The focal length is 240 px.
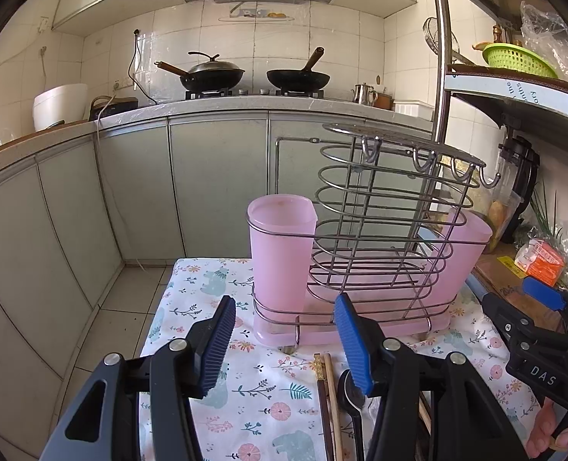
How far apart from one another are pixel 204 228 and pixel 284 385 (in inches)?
34.78

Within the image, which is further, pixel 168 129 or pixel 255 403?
pixel 168 129

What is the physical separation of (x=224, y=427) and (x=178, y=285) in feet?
0.72

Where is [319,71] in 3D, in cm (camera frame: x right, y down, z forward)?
(21.6, -97.3, 119.6)

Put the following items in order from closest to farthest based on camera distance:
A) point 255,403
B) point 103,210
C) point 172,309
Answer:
1. point 255,403
2. point 172,309
3. point 103,210

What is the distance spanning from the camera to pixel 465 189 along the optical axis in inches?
6.21

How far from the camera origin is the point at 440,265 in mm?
226

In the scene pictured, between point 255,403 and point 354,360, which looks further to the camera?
point 255,403

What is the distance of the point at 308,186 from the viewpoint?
3.174 ft

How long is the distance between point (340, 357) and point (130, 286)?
107.3 cm

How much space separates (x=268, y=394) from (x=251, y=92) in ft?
4.71

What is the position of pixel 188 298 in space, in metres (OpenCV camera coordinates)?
(-0.134, 0.095, 0.303)

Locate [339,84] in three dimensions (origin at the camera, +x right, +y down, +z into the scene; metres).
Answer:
(0.345, -0.914, 1.246)

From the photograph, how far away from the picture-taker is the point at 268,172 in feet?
3.01

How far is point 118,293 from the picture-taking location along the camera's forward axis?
89.1 centimetres

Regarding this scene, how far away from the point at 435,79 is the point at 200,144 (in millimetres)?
1117

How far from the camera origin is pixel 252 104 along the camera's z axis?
2.528ft

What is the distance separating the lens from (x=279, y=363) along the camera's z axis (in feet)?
0.77

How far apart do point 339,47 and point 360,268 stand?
1462mm

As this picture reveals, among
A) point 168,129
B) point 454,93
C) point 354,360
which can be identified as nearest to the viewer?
point 354,360

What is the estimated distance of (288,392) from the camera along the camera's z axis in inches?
7.99

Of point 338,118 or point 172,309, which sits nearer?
point 172,309

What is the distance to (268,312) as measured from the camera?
0.798ft
